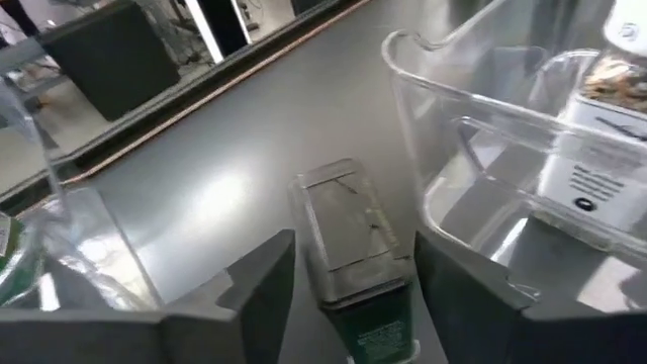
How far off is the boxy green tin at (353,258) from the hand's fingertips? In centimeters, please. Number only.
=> 0.9
